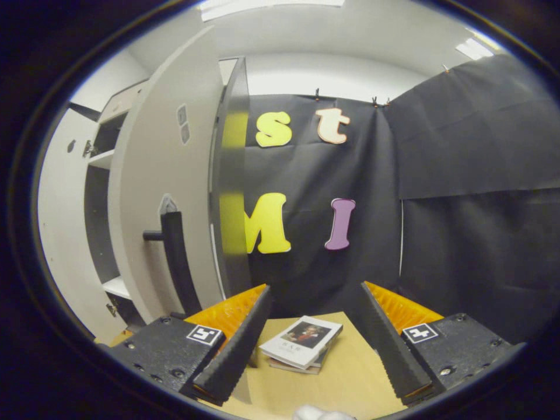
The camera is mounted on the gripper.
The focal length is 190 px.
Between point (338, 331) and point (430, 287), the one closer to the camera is point (338, 331).
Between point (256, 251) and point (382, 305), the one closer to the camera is point (382, 305).
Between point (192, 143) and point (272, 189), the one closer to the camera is point (192, 143).
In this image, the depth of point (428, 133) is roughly 58.7 cm.
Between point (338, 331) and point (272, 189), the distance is 76.1 cm.
